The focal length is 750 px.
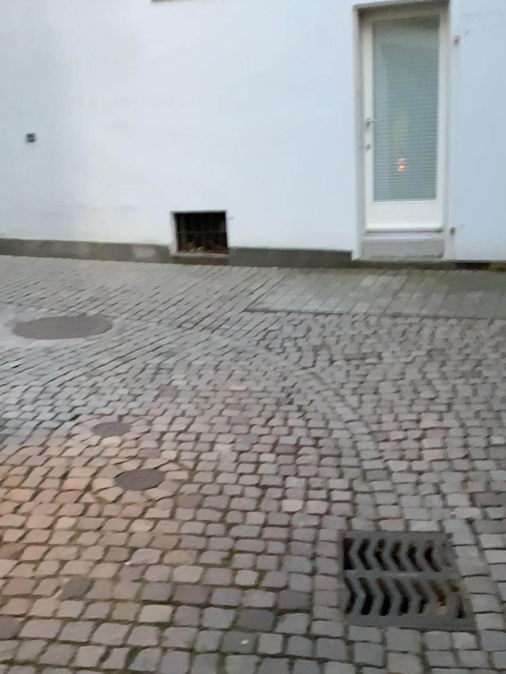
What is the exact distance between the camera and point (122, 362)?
4.60 meters

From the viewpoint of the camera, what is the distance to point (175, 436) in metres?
3.53

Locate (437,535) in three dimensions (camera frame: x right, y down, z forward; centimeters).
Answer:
(67, 72, 267)

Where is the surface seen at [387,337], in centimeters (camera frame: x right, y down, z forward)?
(84, 0, 466)

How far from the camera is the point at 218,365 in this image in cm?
447

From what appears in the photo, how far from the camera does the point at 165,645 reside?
2.09m

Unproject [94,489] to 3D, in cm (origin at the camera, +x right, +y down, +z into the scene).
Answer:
(-64, 62, 303)

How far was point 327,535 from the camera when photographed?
2696 mm

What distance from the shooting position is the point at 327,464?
3.23 m

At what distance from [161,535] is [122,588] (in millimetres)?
343

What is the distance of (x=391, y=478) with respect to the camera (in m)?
3.09

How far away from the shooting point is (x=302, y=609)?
7.36 ft

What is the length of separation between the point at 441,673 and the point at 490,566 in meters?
0.57

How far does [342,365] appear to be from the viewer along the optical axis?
4.35 meters
